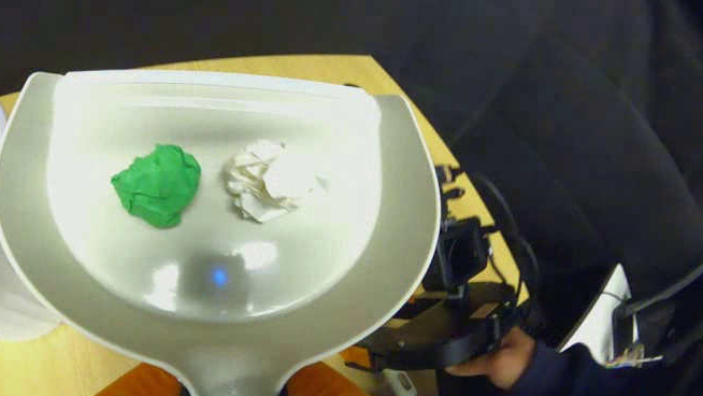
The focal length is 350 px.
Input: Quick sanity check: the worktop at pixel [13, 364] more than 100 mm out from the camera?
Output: Yes
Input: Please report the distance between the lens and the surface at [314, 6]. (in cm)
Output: 54 cm
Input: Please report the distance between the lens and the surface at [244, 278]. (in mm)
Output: 133 mm
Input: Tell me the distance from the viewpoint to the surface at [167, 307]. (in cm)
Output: 11 cm
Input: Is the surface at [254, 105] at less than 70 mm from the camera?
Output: No
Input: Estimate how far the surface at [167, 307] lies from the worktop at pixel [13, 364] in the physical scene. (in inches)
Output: 16 in
